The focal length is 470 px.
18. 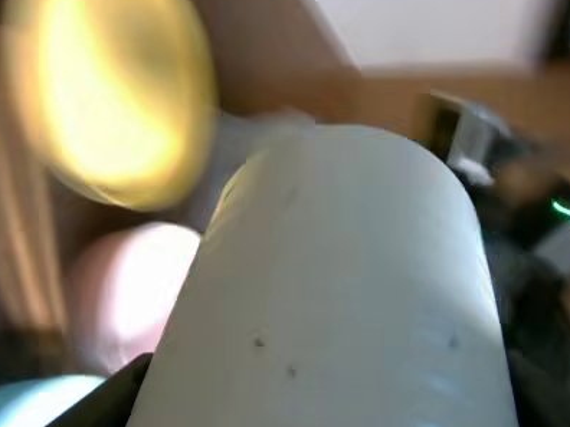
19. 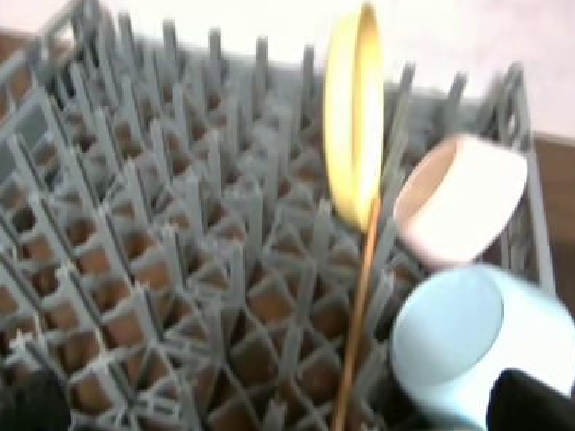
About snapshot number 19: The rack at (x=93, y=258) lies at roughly 41.2 cm from the camera.
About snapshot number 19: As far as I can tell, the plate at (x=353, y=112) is 33.0 cm from the camera.
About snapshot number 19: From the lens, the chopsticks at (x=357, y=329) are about 36.5 cm away.
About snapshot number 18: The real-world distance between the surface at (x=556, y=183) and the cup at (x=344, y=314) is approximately 28.8 cm.
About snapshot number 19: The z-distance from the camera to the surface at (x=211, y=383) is 34.6 cm.
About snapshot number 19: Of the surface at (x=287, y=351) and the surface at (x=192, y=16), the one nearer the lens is the surface at (x=287, y=351).
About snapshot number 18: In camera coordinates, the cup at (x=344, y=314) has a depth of 6.9 cm.
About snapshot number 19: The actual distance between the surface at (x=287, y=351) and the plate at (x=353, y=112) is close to 18.6 cm.
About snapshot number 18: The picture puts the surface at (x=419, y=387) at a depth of 6.2 cm.
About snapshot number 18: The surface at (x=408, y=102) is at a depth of 98.9 cm.
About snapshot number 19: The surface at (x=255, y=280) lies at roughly 41.5 cm from the camera.
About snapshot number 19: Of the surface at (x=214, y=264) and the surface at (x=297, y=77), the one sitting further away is the surface at (x=297, y=77).
